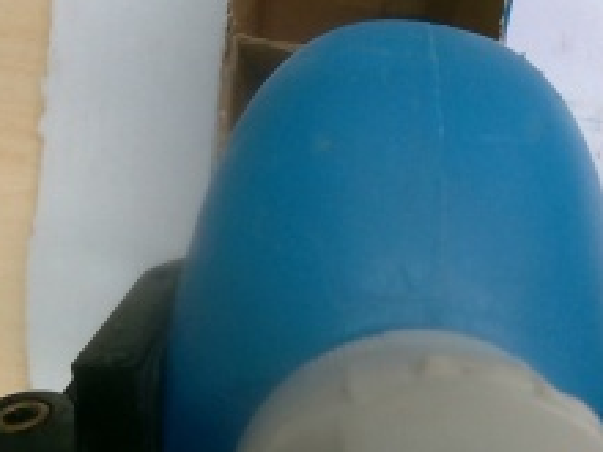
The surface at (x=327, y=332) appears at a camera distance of 7 centimetres.
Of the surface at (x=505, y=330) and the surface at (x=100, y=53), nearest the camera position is the surface at (x=505, y=330).
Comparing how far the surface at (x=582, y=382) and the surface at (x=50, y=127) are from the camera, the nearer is the surface at (x=582, y=382).
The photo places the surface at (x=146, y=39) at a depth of 38 centimetres.
